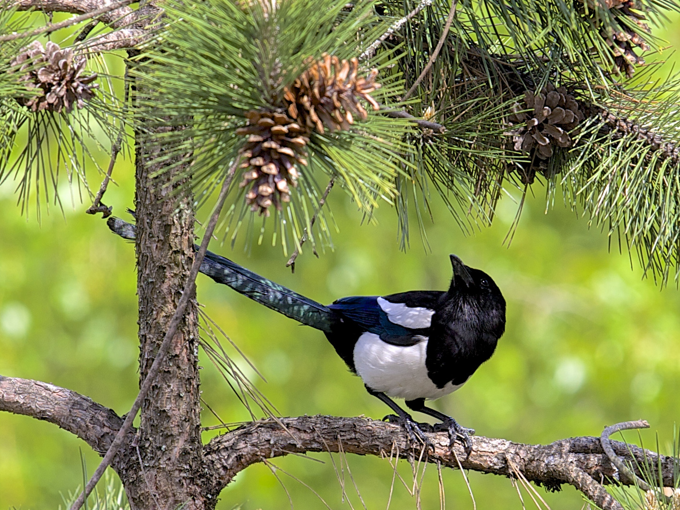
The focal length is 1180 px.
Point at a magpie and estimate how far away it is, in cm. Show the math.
Position in the image: (392, 334)
Edges: (108, 224), (486, 360)
Apparent span = √((486 - 108)² + (360 - 224)²) = 402 px
Actual span ≈ 41.0 cm
Distance from the camera = focal length · actual span / apparent span = 1180 · 41.0 / 402 = 120.3 cm
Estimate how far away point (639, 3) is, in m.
0.816
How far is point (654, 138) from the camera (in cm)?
85.5
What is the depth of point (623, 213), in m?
0.876
